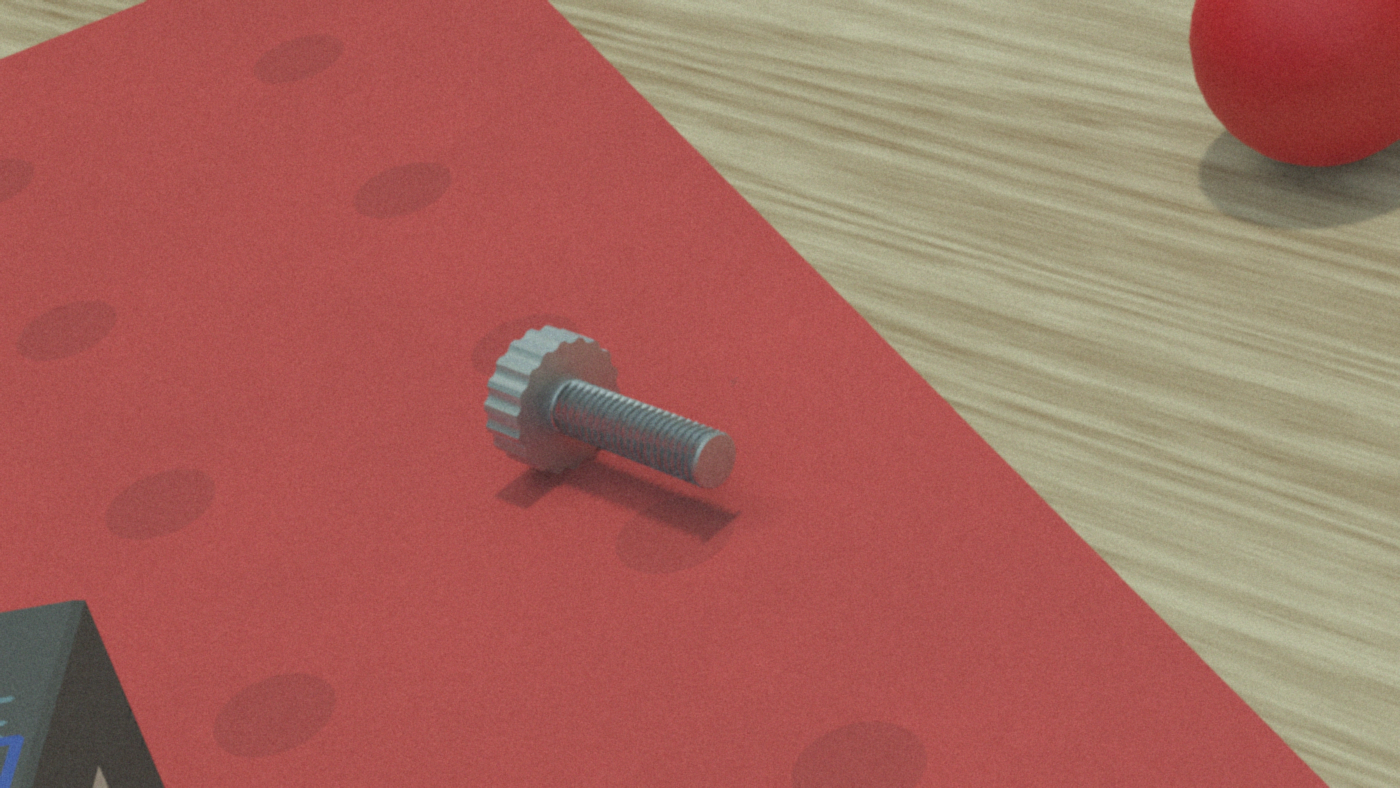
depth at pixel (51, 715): 12.6 in
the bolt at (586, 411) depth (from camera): 17.7 in
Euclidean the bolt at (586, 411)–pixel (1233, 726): 4.1 in
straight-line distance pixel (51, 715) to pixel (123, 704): 0.8 in
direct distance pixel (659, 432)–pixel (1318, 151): 4.1 in
